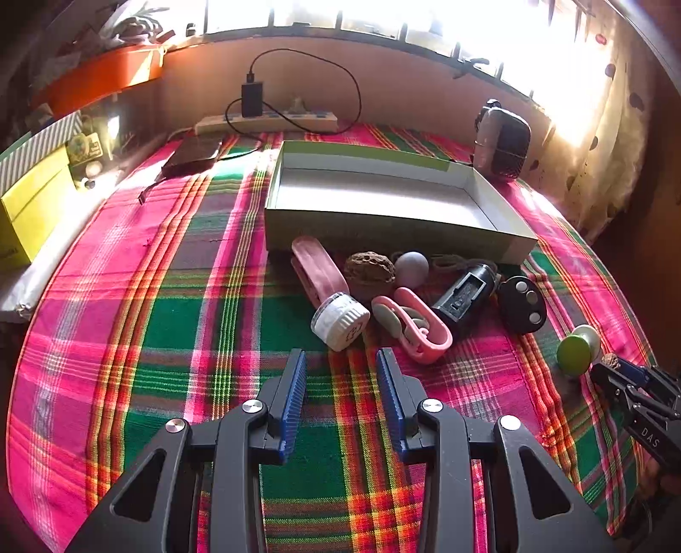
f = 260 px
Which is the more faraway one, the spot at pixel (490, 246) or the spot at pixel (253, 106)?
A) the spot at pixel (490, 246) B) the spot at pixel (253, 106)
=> B)
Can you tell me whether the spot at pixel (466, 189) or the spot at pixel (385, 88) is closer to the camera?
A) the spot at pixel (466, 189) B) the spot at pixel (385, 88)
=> A)
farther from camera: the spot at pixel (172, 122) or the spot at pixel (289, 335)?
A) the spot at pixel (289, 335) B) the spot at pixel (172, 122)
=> B)
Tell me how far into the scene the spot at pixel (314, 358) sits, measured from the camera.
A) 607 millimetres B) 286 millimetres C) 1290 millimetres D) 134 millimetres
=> D)
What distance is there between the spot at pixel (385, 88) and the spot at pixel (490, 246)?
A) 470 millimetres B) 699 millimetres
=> A)
